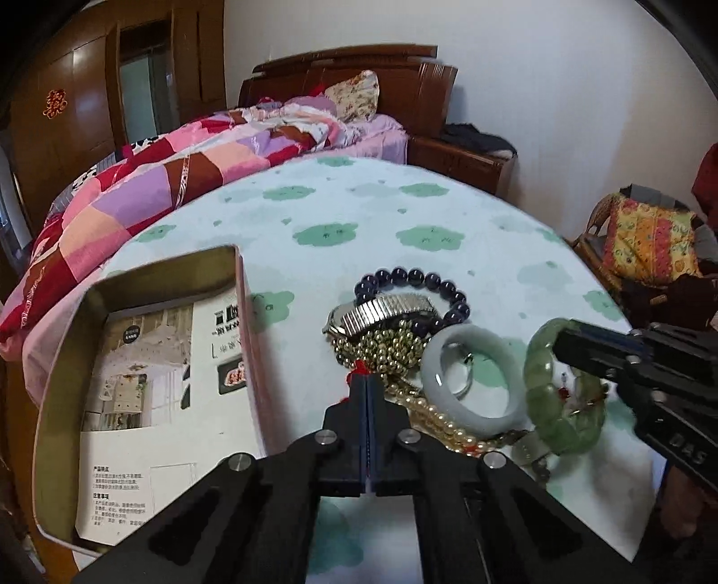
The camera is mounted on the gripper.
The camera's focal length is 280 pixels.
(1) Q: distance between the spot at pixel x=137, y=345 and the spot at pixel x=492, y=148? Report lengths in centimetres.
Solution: 154.1 centimetres.
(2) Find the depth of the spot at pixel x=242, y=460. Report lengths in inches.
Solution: 2.5 inches.
